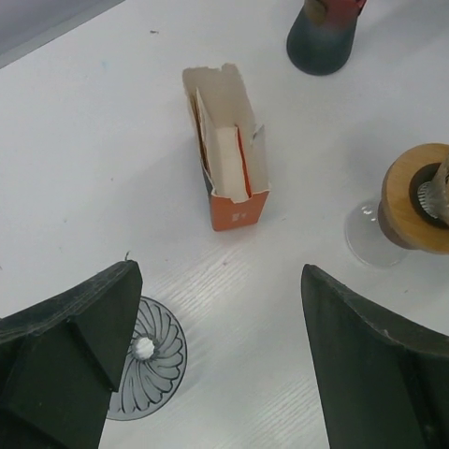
| forward end effector travel left to the round wooden collar | 10.9 cm. |
| the orange filter box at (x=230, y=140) along-axis offset from fingertips | 30.2 cm. |
| the round wooden collar horizontal side vs hand | Right. |
